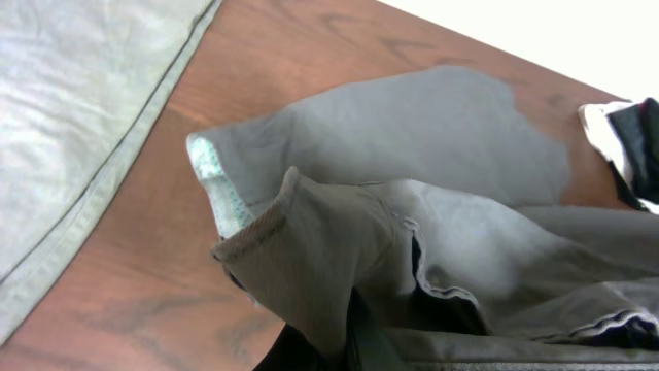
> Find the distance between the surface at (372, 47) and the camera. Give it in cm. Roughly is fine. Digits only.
53
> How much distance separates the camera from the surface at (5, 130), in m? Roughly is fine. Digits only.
0.31
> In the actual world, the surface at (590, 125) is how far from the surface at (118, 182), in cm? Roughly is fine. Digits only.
73
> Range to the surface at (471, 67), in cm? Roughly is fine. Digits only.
58
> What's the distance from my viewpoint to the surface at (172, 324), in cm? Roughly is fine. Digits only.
30
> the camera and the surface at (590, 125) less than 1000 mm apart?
yes
